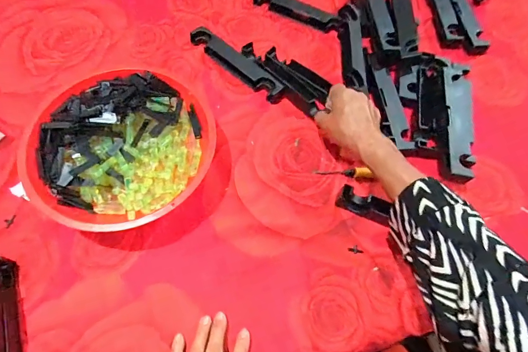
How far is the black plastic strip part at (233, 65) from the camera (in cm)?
57.0
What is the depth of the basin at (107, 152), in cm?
46.6
